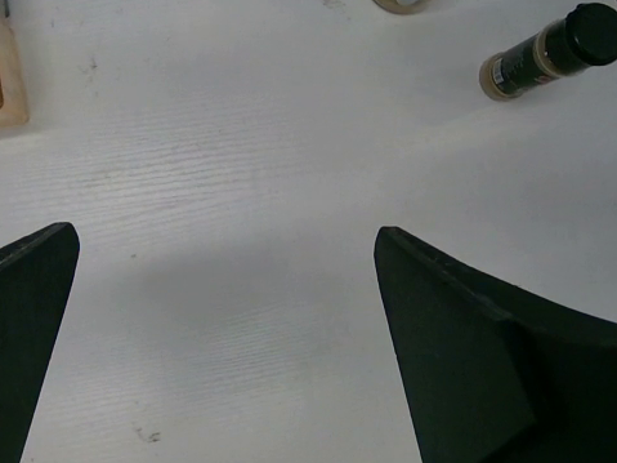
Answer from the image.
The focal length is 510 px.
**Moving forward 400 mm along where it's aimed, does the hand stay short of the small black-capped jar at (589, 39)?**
No

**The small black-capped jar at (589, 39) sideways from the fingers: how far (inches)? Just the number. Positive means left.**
-8.6

